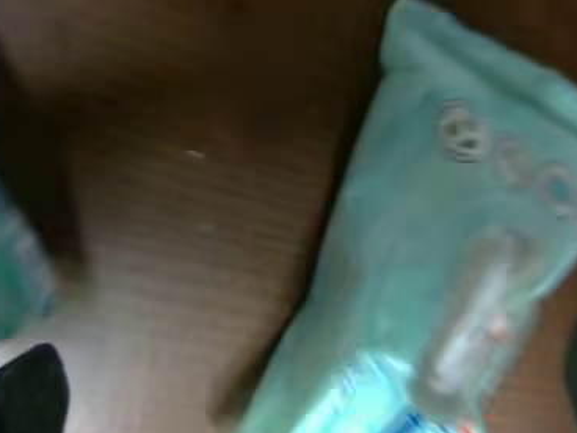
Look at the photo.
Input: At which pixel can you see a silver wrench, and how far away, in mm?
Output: I'd need a view that shows the silver wrench, and this one doesn't.
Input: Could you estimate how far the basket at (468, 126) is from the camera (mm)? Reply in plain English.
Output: No basket in view, so I can't say.
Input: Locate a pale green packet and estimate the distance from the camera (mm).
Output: (479, 273), 117mm
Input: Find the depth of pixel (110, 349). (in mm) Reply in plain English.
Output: Pixel (110, 349) sits about 130mm away.
